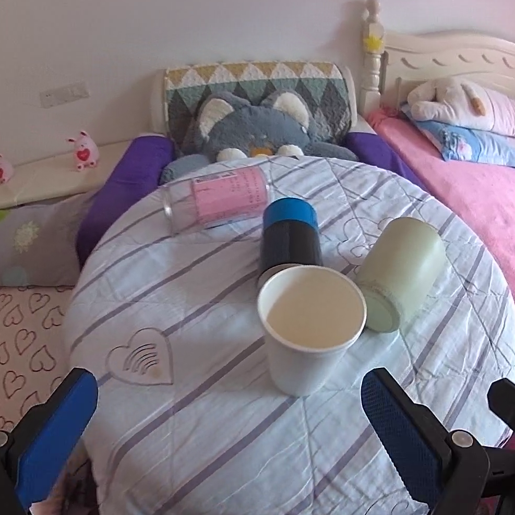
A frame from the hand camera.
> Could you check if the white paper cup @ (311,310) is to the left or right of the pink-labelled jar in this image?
right
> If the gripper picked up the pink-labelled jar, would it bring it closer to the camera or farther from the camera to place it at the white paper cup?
closer
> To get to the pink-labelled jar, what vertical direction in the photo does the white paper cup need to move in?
up
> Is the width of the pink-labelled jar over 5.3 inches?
No
